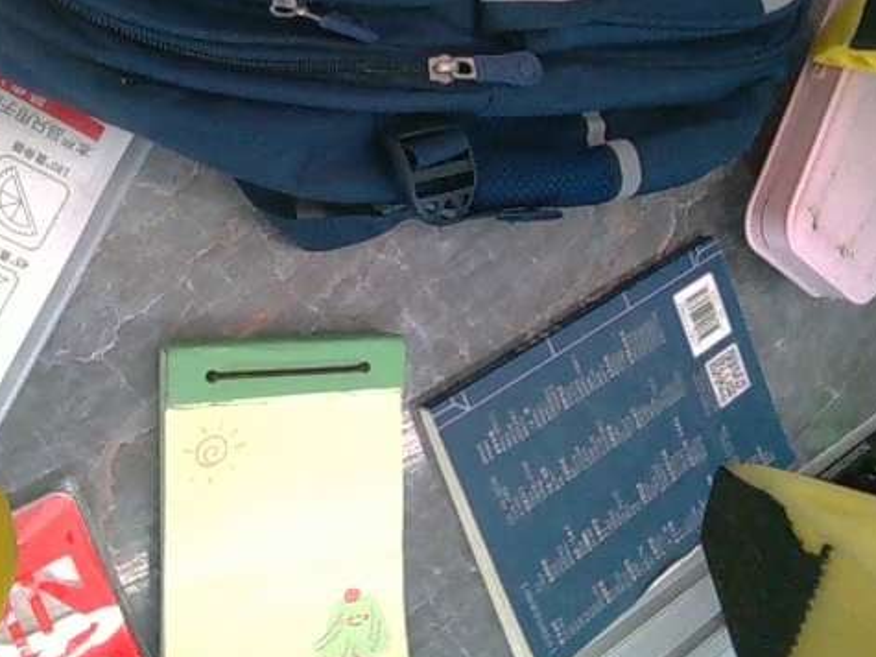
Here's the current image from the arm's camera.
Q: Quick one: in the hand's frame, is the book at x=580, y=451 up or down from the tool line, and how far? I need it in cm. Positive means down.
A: +15.3
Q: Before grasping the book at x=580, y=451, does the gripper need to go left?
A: No
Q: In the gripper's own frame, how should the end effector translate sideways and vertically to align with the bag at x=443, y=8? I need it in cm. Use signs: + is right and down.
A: [+3.1, -3.2]
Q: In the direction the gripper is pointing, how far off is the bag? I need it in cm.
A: 20.5
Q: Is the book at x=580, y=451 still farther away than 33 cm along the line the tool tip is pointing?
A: No
